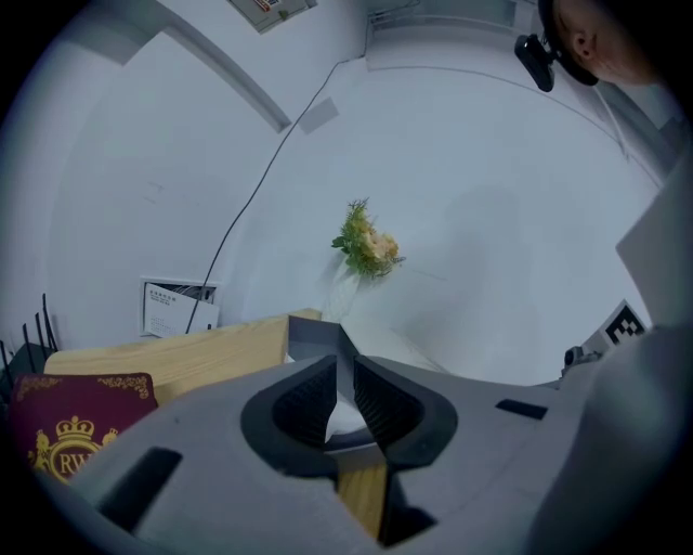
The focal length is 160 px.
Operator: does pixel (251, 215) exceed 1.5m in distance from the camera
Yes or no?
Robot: no
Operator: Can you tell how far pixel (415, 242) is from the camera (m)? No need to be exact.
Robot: Roughly 0.44m from the viewpoint.
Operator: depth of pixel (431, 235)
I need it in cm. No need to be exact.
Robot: About 42cm from the camera.
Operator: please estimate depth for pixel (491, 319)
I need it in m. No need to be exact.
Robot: The depth is 0.34m.
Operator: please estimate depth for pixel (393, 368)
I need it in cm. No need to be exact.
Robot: Maybe 9cm.
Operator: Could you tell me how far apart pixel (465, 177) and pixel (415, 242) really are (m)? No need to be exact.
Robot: My estimate is 0.27m.
